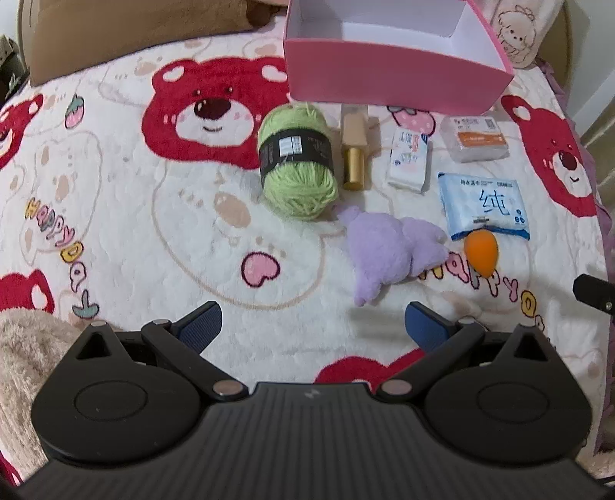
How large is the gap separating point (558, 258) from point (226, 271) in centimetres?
42.5

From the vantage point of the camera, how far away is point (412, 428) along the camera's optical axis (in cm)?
4.9

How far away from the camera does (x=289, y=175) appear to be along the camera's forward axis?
24.2cm

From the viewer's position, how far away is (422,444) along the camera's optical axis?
0.045m

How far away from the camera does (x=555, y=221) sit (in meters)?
0.312

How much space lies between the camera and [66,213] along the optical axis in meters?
0.276

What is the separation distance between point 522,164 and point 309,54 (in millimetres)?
339

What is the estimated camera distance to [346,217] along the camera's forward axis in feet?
0.923

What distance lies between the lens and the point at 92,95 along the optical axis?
320 millimetres

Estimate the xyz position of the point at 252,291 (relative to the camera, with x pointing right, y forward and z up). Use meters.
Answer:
(-0.057, 0.273, -0.043)

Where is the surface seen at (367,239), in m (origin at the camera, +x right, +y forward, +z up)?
(0.050, 0.257, 0.006)

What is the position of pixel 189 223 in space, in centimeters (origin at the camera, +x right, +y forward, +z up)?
(-13.0, 28.5, 2.5)

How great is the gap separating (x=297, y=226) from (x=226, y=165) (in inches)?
4.18

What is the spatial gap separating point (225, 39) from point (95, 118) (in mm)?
236

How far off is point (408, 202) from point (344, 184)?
0.249 ft

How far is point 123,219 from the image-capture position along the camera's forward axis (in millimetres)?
281

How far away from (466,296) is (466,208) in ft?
0.310

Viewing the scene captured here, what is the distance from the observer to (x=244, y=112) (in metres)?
0.316
